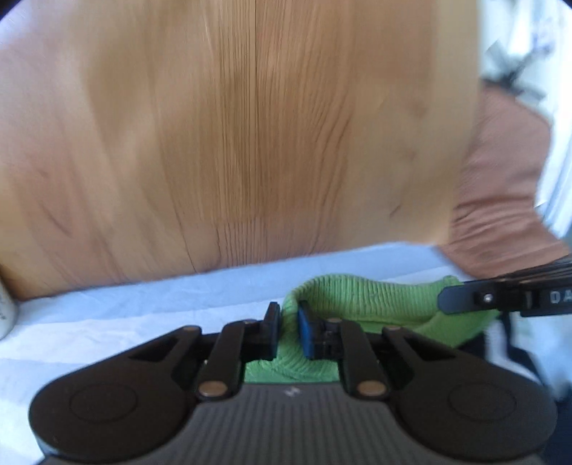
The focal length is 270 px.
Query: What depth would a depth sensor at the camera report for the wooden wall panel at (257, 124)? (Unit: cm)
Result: Around 21.6 cm
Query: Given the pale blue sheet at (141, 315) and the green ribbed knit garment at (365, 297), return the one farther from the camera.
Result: The pale blue sheet
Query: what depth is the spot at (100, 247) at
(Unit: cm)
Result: Around 23.1 cm
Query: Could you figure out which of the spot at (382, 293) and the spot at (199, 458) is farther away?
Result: The spot at (382, 293)
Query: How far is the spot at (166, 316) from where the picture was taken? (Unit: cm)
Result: Around 24.3 cm
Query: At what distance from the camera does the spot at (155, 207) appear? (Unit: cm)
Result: Around 23.0 cm
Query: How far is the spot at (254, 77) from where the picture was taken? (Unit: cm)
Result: Around 19.0 cm
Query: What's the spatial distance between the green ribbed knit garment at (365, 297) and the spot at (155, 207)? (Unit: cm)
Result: Around 19.6 cm
